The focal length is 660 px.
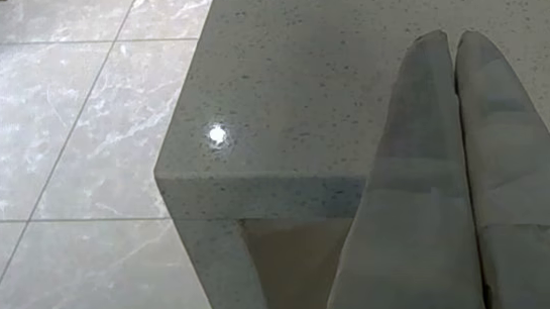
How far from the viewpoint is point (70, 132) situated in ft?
5.659

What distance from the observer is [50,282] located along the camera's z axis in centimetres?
143.6

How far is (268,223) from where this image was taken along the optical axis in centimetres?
43.1

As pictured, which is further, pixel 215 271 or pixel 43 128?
pixel 43 128

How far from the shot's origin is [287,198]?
1.279 ft

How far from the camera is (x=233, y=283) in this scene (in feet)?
1.487

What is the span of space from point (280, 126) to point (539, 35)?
0.192m

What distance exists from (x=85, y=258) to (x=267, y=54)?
110.5 cm

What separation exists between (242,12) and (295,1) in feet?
0.130

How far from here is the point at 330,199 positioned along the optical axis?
384 mm

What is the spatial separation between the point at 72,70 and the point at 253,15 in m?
1.514

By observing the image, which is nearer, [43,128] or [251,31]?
[251,31]

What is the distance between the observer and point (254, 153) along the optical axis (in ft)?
1.297

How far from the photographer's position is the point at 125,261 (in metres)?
1.436

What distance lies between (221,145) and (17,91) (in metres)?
1.603

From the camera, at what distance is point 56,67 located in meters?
1.917

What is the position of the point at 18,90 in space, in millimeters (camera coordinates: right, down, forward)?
(-660, -175, 1866)

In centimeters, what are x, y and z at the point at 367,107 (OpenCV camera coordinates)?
(5.9, -2.9, 40.7)

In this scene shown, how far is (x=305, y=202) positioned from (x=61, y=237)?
3.988 ft

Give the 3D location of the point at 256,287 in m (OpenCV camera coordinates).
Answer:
(-0.009, 0.087, 0.455)
